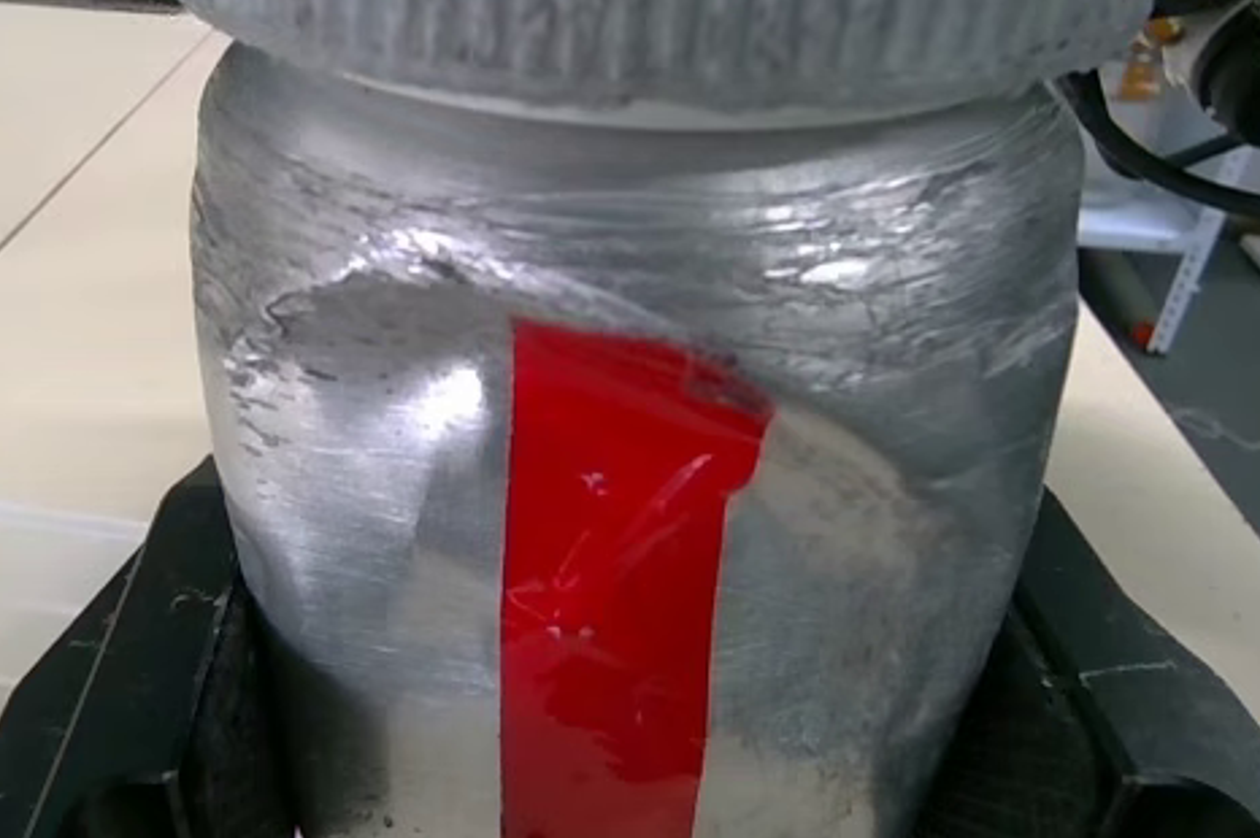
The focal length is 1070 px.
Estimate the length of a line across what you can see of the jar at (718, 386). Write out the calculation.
Actual span ~ 4.9 cm
Edges: (206, 386), (1058, 386)
Span in the image = 1058 - 206 = 852 px
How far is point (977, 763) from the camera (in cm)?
6.7
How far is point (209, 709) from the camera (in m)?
0.061
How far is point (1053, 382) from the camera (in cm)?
6.0
